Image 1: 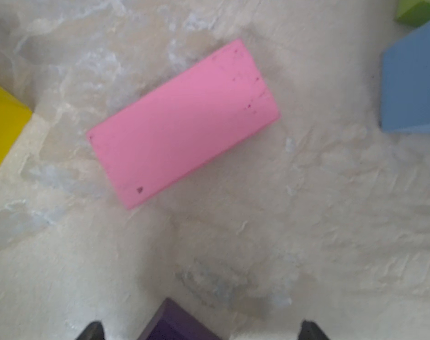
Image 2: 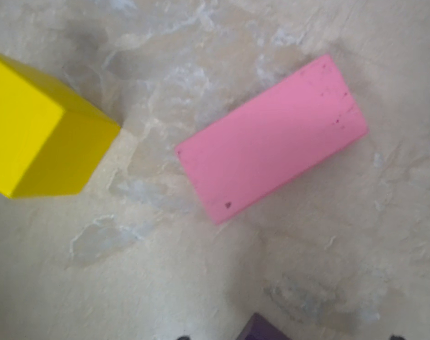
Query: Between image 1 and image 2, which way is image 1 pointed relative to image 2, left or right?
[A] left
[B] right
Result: B
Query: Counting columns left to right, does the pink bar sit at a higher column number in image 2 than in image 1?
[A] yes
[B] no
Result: A
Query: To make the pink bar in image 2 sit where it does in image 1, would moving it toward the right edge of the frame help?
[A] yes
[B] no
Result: B
